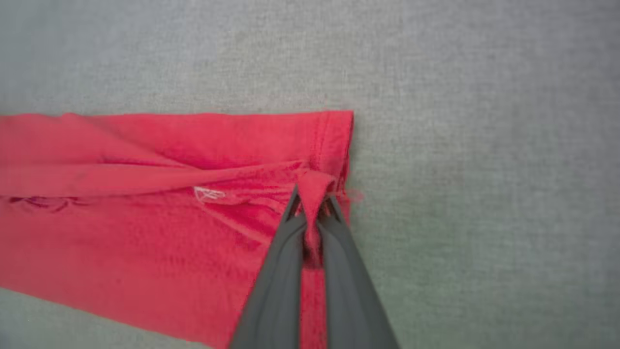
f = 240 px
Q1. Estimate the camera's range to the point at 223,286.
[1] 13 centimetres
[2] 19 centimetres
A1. [1] 13 centimetres

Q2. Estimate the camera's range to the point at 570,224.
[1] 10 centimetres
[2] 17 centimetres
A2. [1] 10 centimetres

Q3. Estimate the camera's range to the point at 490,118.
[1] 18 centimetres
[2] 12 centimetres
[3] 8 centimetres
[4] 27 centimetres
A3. [2] 12 centimetres

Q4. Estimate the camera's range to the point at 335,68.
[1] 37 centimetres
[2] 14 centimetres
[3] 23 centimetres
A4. [2] 14 centimetres

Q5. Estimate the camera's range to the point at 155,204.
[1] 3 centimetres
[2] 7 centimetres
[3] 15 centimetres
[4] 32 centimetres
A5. [3] 15 centimetres

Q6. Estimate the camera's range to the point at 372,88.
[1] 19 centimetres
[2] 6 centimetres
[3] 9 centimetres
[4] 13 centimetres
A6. [4] 13 centimetres

